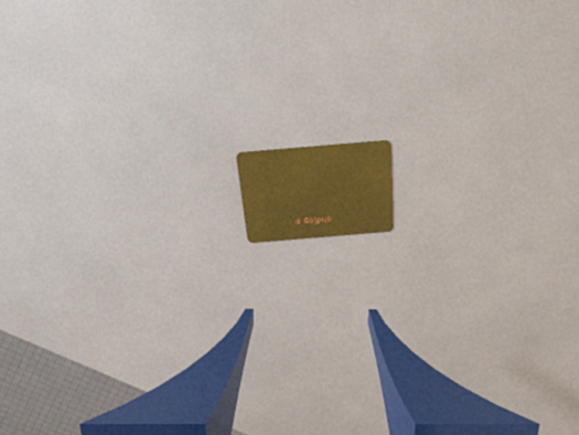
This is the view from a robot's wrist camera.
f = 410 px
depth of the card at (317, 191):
0.234 meters.
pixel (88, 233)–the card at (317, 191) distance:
0.135 meters.
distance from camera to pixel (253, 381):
0.280 meters.
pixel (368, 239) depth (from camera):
0.244 meters.
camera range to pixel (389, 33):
0.206 meters.
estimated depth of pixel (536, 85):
0.211 meters.
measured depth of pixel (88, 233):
0.249 meters.
